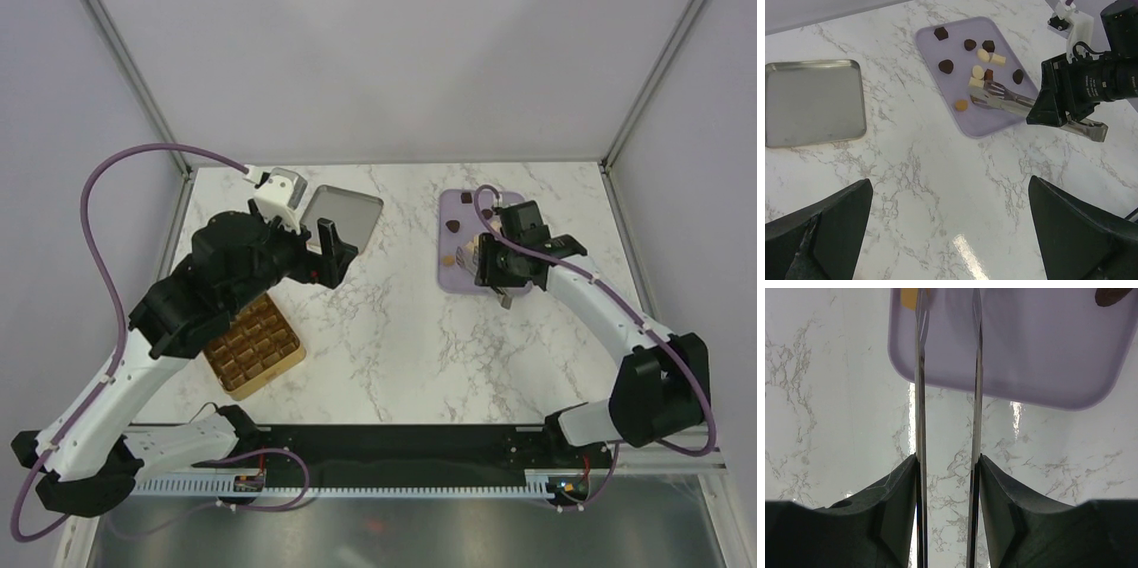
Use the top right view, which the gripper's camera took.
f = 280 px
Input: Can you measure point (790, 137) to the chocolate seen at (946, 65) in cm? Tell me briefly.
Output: ~34.6 cm
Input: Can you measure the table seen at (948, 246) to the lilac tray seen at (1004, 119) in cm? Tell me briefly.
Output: ~29.5 cm
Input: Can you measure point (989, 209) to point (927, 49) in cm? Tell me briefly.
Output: ~38.7 cm
